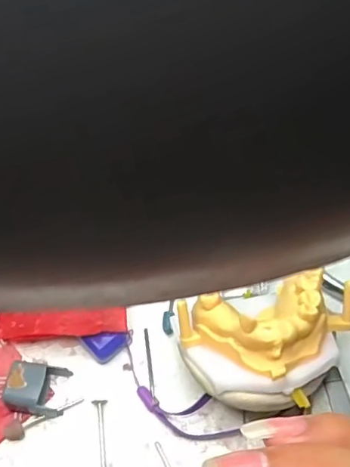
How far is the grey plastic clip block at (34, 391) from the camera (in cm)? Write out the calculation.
Opposite edges: (1, 399), (61, 412)
Actual span ≈ 3.1 cm
Span in pixels = √((61 - 1)² + (412 - 399)²) = 61 px
Focal length ≈ 520 px
Distance from the camera = focal length × actual span / span in pixels = 520 × 3.1 / 61 = 26.4 cm
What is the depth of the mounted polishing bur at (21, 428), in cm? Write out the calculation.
Opposite edges: (9, 440), (81, 397)
Actual span ≈ 4.2 cm
Span in pixels = √((81 - 9)² + (440 - 397)²) = 84 px
Distance from the camera = focal length × actual span / span in pixels = 520 × 4.2 / 84 = 26.0 cm
